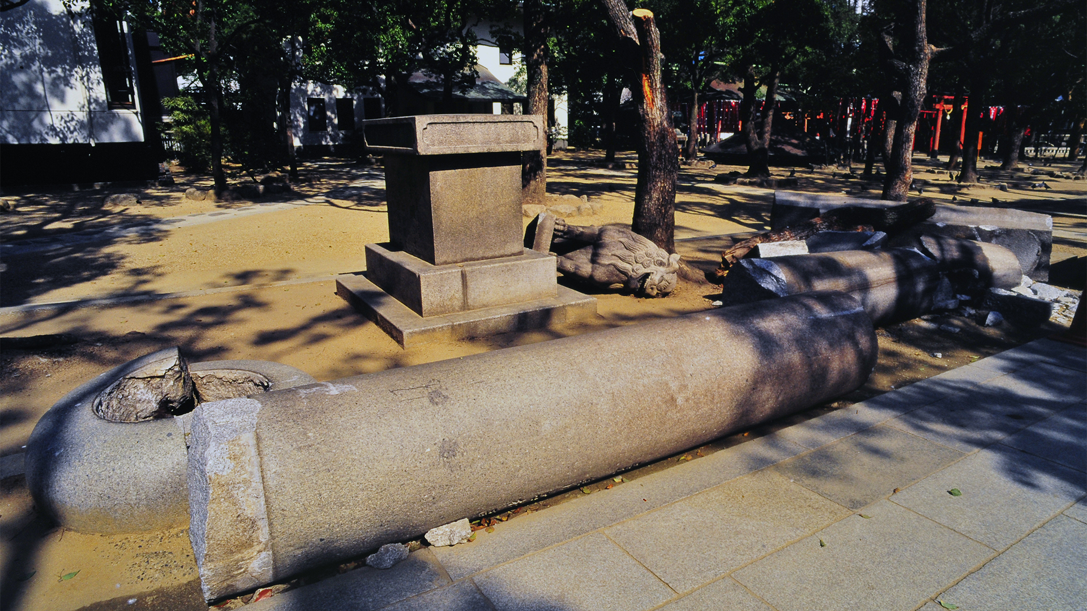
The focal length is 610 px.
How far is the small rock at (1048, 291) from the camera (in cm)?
698.8
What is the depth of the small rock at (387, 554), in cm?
266.6
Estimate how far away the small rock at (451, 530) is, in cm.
281.1
